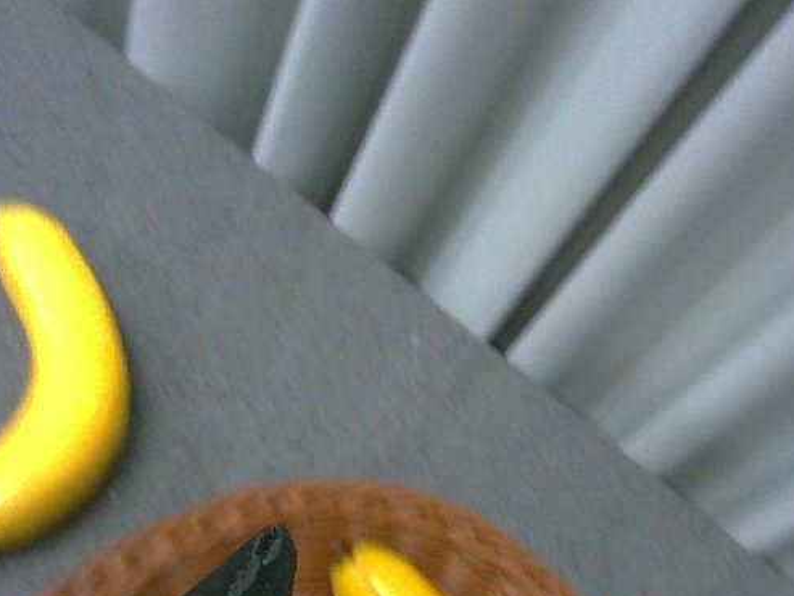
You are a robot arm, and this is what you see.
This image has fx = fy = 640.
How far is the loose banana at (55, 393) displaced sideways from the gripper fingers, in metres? For the loose banana at (55, 393): 0.186 m to the left.
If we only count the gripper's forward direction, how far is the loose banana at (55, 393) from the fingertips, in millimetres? 152 mm forward.
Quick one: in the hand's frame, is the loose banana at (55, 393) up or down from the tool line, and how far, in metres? The gripper's vertical error to the loose banana at (55, 393), expressed in its own frame, is 0.063 m down.
